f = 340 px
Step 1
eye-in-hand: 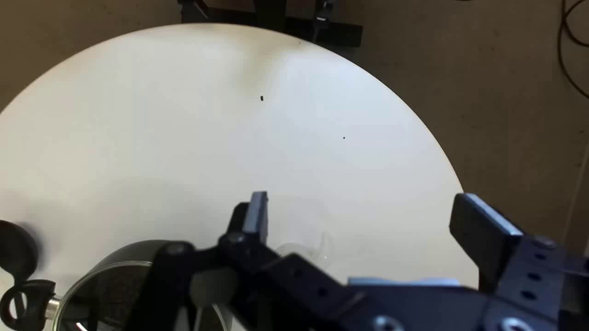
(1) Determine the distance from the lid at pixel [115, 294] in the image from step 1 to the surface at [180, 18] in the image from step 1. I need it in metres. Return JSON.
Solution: {"estimate_m": 0.991}
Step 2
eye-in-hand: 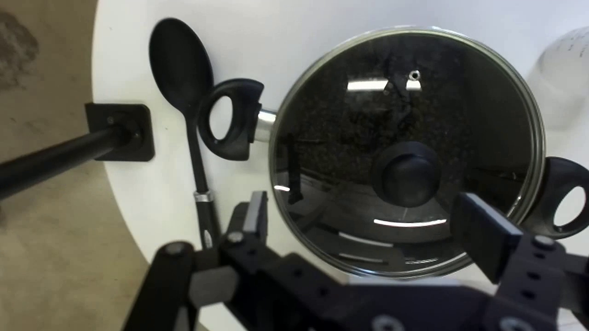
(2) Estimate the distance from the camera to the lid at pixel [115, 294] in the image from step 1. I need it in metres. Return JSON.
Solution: {"estimate_m": 0.552}
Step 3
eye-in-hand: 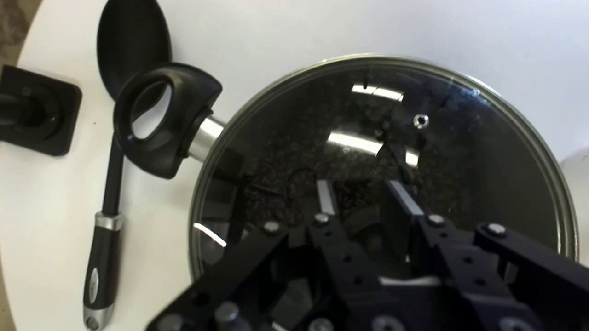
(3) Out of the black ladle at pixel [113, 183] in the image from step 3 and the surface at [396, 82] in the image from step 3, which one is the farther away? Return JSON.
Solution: {"estimate": "black ladle at pixel [113, 183] in the image from step 3"}
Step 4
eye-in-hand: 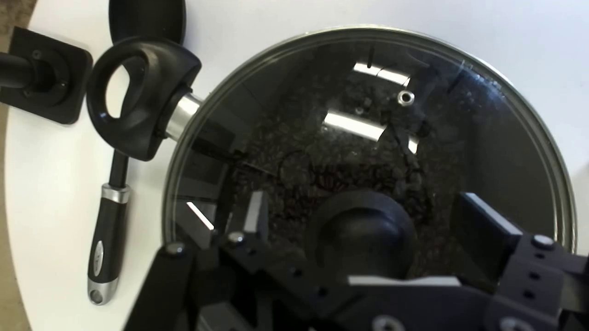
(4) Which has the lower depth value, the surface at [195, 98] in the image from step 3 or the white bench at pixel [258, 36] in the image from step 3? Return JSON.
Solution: {"estimate": "surface at [195, 98] in the image from step 3"}
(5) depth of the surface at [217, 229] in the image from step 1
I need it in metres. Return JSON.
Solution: {"estimate_m": 0.560}
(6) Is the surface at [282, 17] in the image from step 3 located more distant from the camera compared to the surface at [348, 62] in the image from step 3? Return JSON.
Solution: {"estimate": true}
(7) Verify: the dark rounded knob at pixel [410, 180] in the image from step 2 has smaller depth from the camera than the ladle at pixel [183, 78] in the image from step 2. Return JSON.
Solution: {"estimate": true}
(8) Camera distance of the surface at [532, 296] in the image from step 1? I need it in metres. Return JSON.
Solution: {"estimate_m": 0.084}
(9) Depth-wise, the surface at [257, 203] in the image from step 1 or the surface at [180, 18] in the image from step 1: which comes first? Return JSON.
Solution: {"estimate": "surface at [257, 203] in the image from step 1"}
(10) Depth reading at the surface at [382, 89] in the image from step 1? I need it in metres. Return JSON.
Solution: {"estimate_m": 0.527}
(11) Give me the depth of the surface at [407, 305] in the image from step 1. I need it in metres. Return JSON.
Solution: {"estimate_m": 0.089}
